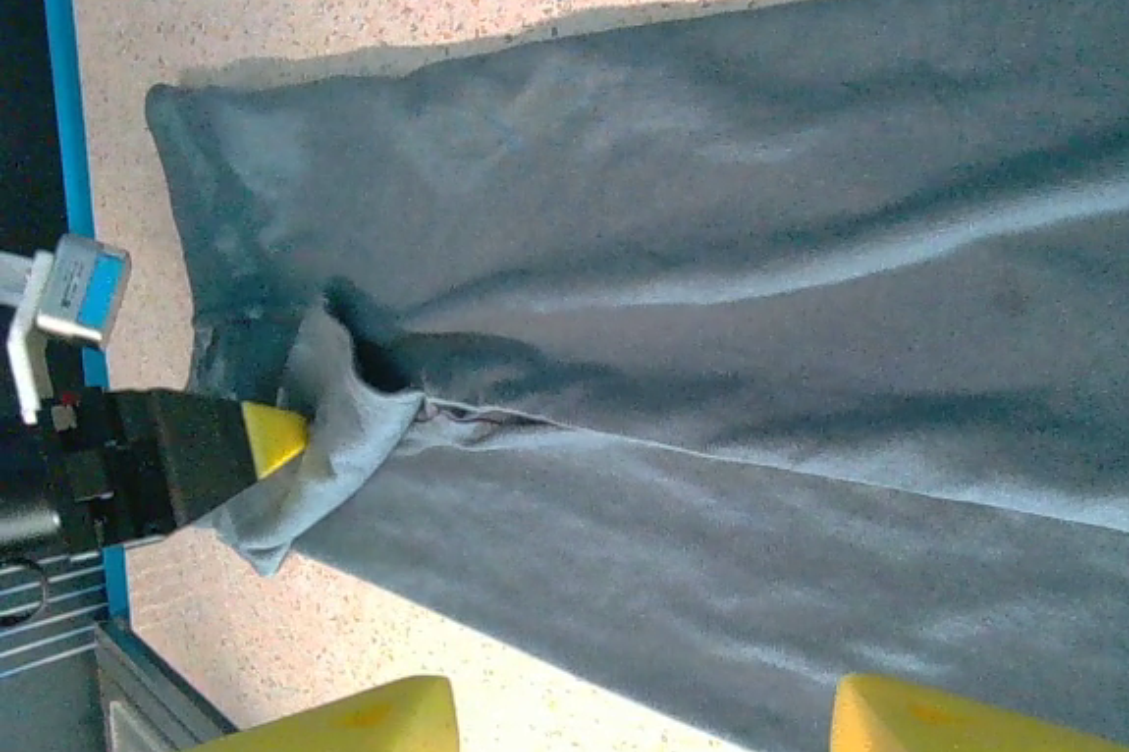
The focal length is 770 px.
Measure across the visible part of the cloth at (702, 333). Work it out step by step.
Actual size ≈ 23.0 cm
Edges: (702, 20), (702, 725)
Size in pixels = 725 - 20 = 705 px
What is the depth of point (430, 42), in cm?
29.9
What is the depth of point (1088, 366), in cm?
18.2
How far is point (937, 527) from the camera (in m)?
0.210
